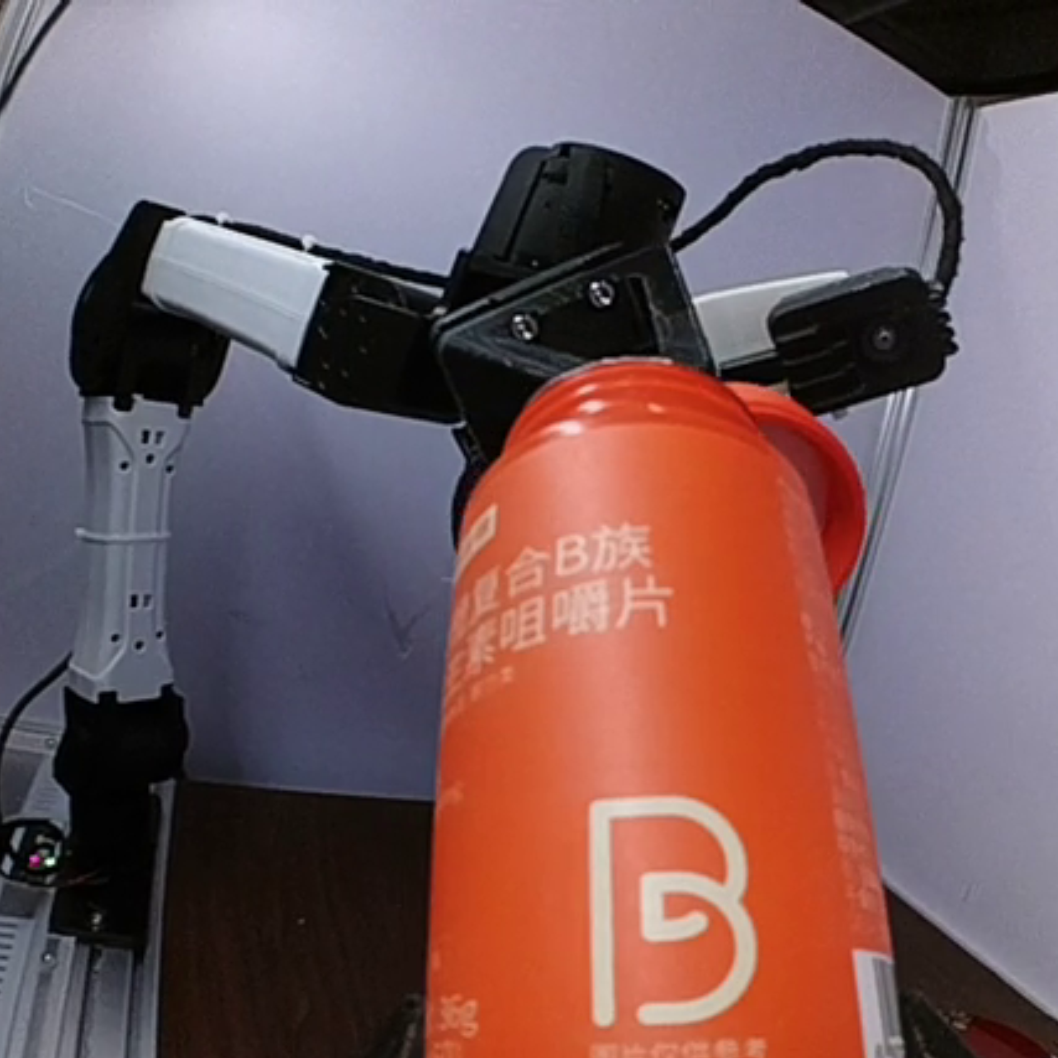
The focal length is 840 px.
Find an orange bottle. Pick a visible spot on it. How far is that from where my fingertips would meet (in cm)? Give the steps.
Where the fingertips would meet: pixel (665, 1038), depth ≈ 9.2 cm
Orange bottle: pixel (665, 1004), depth ≈ 6.5 cm
Forward = object depth − fingertip depth = 6.5 − 9.2 = -2.7 cm
Right of the fingertips ≈ 0.0 cm
Down from the fingertips ≈ -2.0 cm
Total distance = √(forward² + right² + down²) = √((-2.7)² + 0.0² + (-2.0)²) = 3.4 cm
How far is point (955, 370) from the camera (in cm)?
94.3
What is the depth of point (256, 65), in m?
0.58
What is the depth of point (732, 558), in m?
0.09
